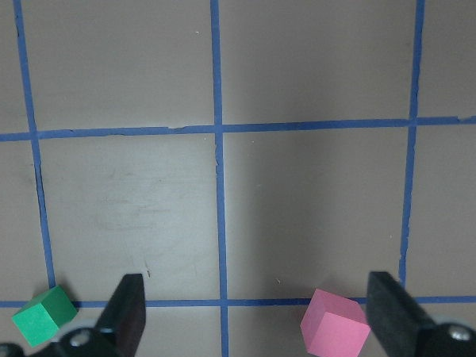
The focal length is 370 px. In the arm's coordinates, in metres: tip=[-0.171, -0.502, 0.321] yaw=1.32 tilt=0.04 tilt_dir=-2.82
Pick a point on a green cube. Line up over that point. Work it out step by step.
Green cube: pixel (50, 309)
Where the gripper would land: (248, 176)
Gap right in the image ≈ -0.255 m
Gap up in the image ≈ -0.164 m
Image right, in the arm's axes = (cos(yaw), sin(yaw)) = (cos(1.32), sin(1.32)) = (0.248, 0.969)
Image up, in the arm's axes = (-sin(yaw), cos(yaw)) = (-0.969, 0.248)
Move = gap right × image right + gap up × image up = -0.255 × (0.248, 0.969) + (-0.164) × (-0.969, 0.248) = (0.096, -0.288) m
New position = tip + move = (-0.171, -0.502) + (0.096, -0.288) = (-0.075, -0.790) m
Length of the move = √(0.096² + (-0.288)²) = 0.304 m
Lined up before moving (within 0.02 m)? 0.304 ≥ 0.02, so no
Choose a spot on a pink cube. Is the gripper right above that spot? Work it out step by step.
Pink cube: pixel (335, 329)
Where the gripper would land: (248, 176)
Gap right in the image ≈ 0.104 m
Gap up in the image ≈ -0.179 m
Image right, in the arm's axes = (cos(yaw), sin(yaw)) = (cos(1.32), sin(1.32)) = (0.248, 0.969)
Image up, in the arm's axes = (-sin(yaw), cos(yaw)) = (-0.969, 0.248)
Move = gap right × image right + gap up × image up = 0.104 × (0.248, 0.969) + (-0.179) × (-0.969, 0.248) = (0.199, 0.056) m
New position = tip + move = (-0.171, -0.502) + (0.199, 0.056) = (0.028, -0.446) m
Length of the move = √(0.199² + 0.056²) = 0.207 m
Lined up (within 0.02 m)? 0.207 ≥ 0.02, so no
